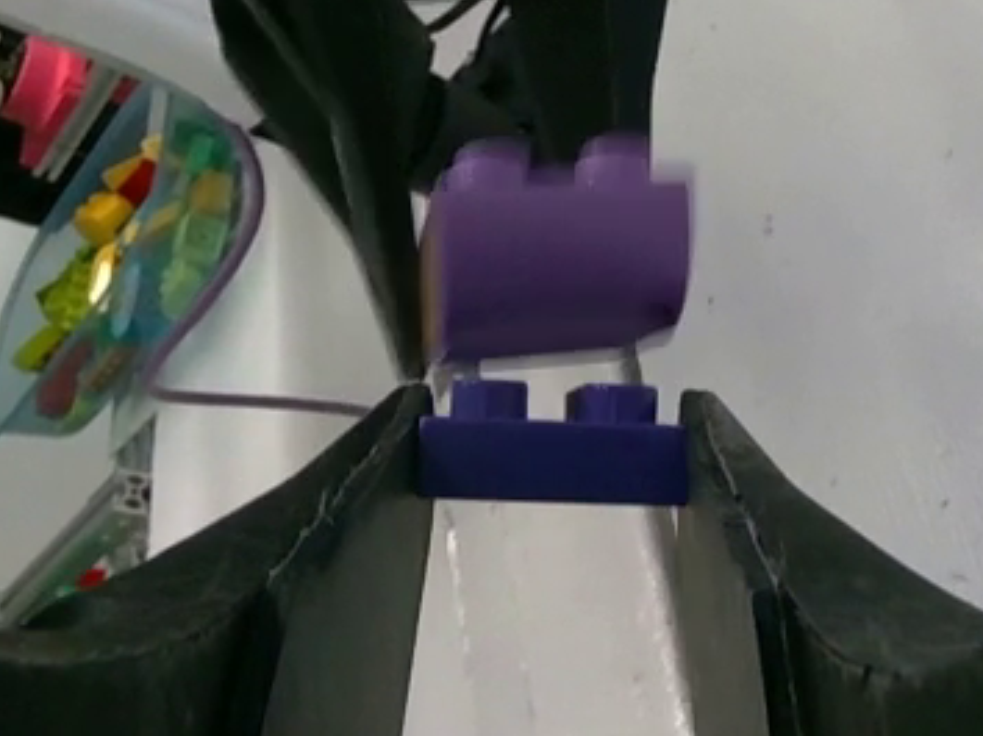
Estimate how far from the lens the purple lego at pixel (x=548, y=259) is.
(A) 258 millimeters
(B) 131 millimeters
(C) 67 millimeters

(B) 131 millimeters

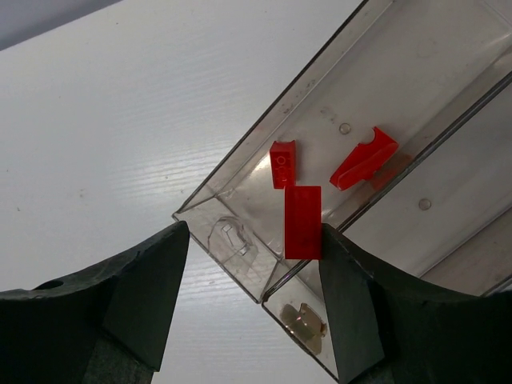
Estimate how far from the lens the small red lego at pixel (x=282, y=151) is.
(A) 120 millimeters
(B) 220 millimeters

(B) 220 millimeters

